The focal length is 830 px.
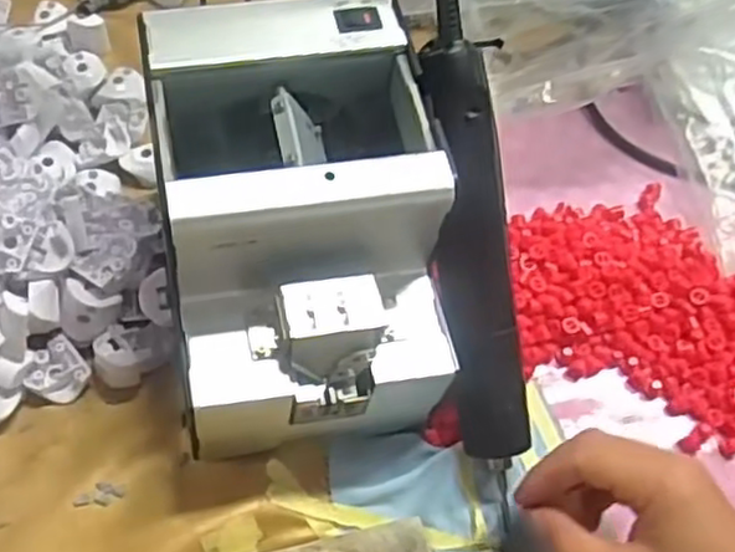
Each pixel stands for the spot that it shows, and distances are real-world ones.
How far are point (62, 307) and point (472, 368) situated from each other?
8.57 inches

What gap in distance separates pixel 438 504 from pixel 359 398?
8.3cm

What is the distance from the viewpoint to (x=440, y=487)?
17.05 inches

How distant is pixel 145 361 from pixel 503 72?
314mm

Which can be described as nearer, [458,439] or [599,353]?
[458,439]

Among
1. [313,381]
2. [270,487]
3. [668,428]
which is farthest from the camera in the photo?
[668,428]

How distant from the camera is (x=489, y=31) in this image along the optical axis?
2.043ft

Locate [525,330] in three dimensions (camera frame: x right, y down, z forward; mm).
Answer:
(87, 31, 483)

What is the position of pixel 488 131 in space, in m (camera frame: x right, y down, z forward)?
(0.057, -0.070, 0.411)

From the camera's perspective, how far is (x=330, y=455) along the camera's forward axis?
0.439 m

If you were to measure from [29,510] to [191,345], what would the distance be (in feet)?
0.420

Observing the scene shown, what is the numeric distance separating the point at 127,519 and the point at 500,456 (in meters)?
0.191

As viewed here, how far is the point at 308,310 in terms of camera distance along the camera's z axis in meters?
0.366

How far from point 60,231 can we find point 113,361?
7.5 cm

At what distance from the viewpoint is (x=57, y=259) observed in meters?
0.424

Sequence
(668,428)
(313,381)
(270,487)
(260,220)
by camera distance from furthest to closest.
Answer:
(668,428) > (270,487) > (313,381) > (260,220)

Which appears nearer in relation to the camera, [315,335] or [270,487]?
[315,335]

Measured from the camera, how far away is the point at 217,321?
383 mm

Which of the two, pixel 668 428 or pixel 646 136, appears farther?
pixel 646 136

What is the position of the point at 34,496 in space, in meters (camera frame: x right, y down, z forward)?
(-0.171, 0.113, 0.404)

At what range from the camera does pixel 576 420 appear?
0.470m

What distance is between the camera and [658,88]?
1.954 feet

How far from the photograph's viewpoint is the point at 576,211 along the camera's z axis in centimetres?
55.1
